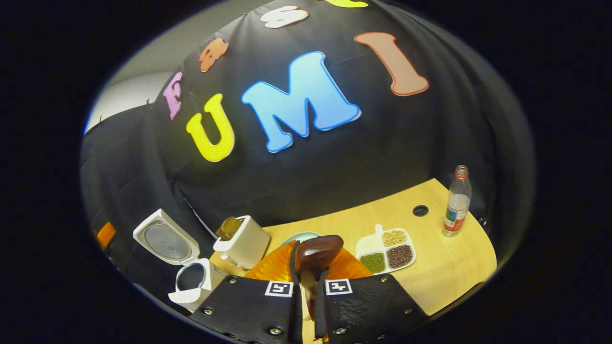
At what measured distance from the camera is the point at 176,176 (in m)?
0.67

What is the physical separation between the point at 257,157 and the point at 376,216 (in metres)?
0.46

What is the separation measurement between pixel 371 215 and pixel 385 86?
1.486ft

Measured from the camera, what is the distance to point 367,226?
16.70 inches

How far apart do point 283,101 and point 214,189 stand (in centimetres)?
54.3

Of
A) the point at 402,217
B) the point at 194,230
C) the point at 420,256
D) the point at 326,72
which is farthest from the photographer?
the point at 194,230

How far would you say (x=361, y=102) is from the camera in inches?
14.07

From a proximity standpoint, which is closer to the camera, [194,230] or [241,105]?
[241,105]

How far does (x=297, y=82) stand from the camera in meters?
0.37

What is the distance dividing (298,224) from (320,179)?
25.2cm

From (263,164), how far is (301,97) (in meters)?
0.29

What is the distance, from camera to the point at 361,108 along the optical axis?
0.36 m

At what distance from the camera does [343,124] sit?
0.40 metres

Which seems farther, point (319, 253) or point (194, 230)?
point (194, 230)

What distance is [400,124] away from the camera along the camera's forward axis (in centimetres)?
35.7

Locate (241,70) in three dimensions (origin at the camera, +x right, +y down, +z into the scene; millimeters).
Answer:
(-236, -427, 392)

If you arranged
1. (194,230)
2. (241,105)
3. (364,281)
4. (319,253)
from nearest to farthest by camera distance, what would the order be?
(364,281), (319,253), (241,105), (194,230)

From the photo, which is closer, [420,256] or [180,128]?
[420,256]

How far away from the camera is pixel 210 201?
683 mm

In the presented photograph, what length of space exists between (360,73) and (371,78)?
3.4cm

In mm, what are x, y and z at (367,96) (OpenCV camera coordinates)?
(167, -243, 345)

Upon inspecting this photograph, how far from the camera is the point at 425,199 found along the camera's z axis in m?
0.38

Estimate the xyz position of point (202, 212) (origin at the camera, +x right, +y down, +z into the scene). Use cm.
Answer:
(-63.1, 26.3, 75.3)
